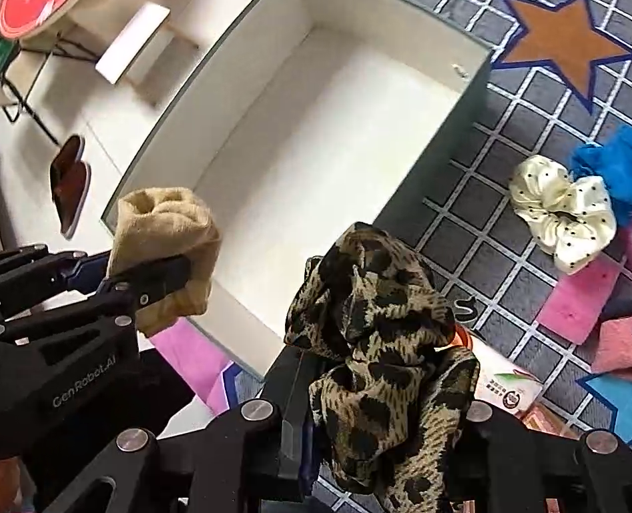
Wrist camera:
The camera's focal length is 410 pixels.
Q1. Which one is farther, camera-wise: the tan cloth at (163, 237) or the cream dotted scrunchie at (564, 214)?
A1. cream dotted scrunchie

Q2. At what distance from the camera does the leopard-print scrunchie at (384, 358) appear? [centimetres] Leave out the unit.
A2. 8.2

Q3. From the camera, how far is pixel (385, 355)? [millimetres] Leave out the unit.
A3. 82

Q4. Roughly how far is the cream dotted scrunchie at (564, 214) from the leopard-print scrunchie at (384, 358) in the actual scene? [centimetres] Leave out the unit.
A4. 24.7

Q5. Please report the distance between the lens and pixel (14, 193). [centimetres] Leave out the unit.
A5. 147.7

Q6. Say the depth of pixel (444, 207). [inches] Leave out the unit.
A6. 13.0

